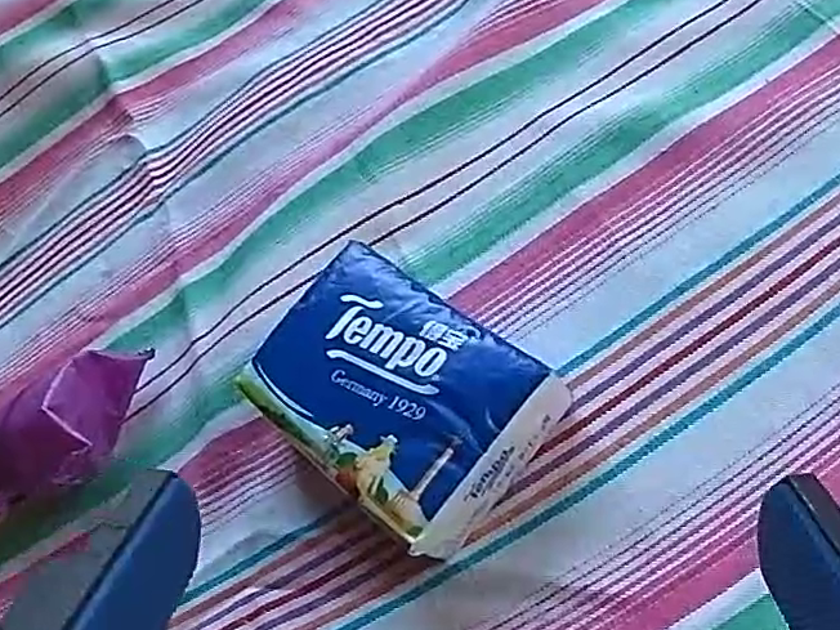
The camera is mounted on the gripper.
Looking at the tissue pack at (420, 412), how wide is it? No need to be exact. The real-world width of the tissue pack at (420, 412) is close to 5cm.
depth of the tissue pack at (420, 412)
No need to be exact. The estimated depth of the tissue pack at (420, 412) from the camera is 18cm.
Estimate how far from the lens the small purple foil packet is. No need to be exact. From the viewpoint of this photo, the small purple foil packet is 20cm away.
